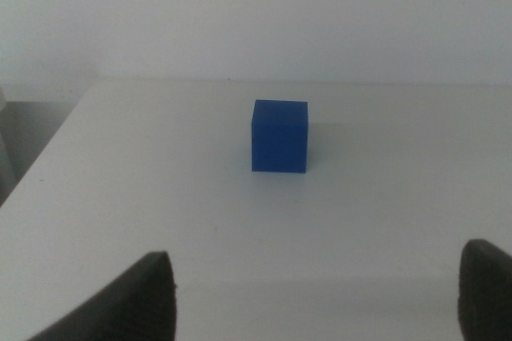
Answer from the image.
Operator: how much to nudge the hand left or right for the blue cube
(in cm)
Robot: left 2.6 cm
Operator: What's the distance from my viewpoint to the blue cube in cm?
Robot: about 41.5 cm
